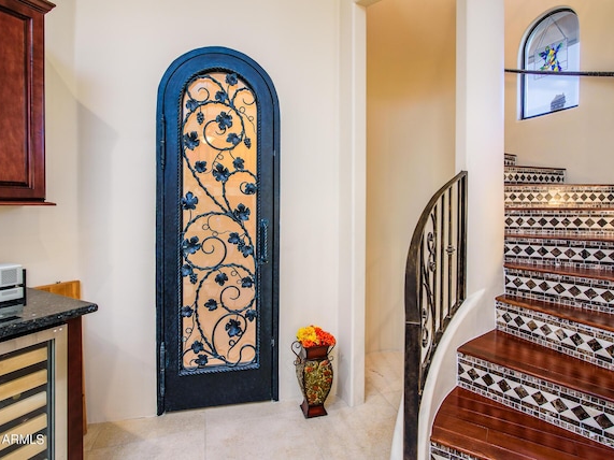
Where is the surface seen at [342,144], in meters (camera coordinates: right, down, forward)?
(0.26, -0.63, 2.69)

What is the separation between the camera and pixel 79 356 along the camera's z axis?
1629 millimetres

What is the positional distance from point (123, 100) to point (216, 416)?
216 cm

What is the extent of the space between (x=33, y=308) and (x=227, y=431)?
1330mm

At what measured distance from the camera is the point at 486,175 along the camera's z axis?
222cm

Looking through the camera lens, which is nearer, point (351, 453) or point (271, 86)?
point (351, 453)

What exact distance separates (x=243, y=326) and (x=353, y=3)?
94.8 inches

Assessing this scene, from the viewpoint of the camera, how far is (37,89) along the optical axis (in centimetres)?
169

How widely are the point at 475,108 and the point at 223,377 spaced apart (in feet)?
7.89

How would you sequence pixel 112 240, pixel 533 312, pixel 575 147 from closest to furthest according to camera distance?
1. pixel 533 312
2. pixel 112 240
3. pixel 575 147

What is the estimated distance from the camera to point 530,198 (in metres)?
2.92

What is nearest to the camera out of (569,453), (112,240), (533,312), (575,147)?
(569,453)

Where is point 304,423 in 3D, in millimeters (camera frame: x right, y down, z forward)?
(-13, 1256, 2348)

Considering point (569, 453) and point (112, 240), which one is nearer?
point (569, 453)

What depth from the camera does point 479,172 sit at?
2.19 m

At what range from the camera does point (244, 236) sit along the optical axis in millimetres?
2545

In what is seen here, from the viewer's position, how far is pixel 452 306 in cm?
219

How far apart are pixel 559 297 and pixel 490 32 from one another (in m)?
1.66

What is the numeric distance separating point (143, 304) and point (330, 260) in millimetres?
1336

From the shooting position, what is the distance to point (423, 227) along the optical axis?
1.67m

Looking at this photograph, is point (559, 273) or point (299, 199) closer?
point (559, 273)

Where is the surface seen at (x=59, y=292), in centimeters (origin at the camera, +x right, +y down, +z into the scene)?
(-147, 37, 219)

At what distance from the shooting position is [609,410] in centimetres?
146
